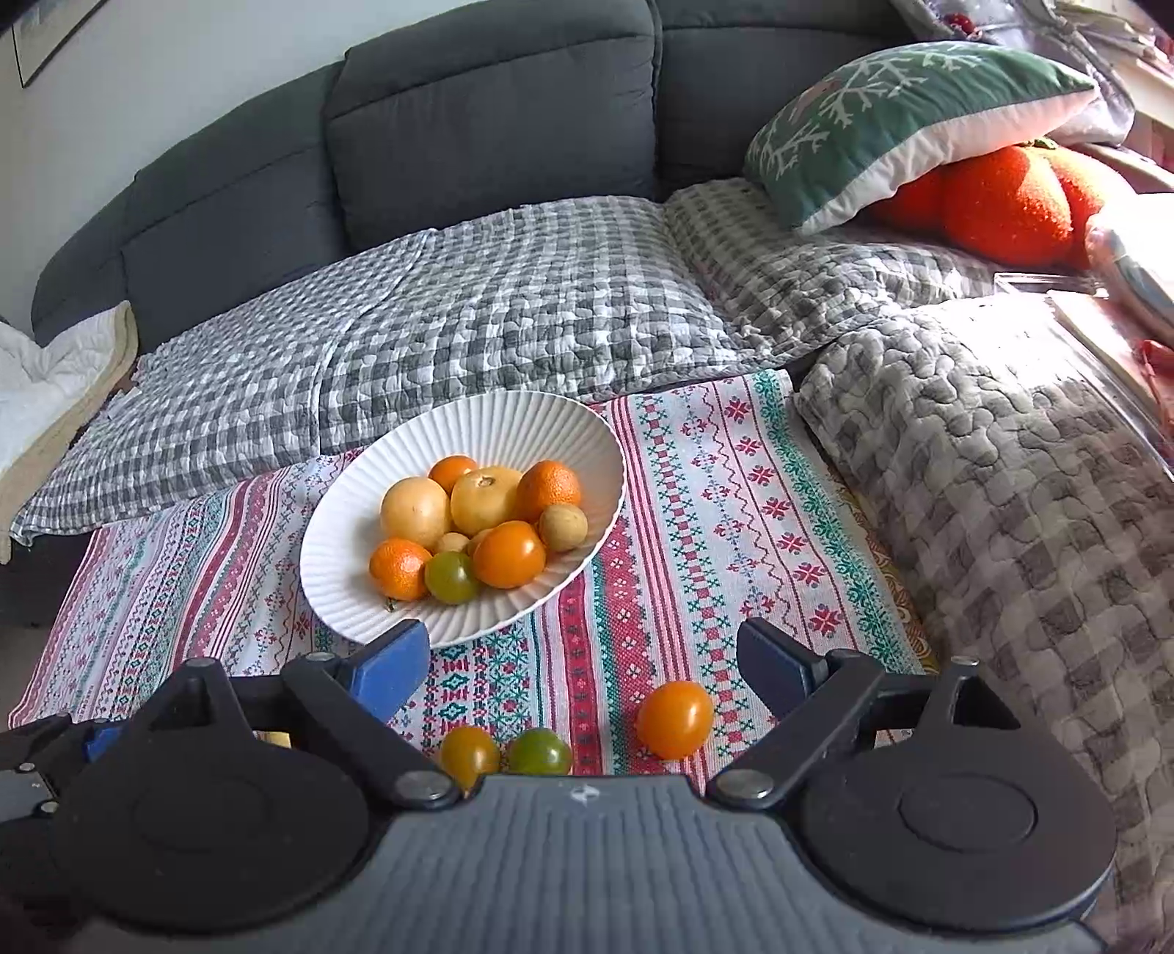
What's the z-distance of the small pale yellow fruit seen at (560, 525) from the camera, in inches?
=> approx. 10.7 in
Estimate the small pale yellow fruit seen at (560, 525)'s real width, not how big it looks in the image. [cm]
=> approx. 2.5 cm
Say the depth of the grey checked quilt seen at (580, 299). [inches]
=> approx. 17.6 in
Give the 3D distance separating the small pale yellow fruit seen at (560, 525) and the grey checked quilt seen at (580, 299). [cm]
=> approx. 25.4 cm
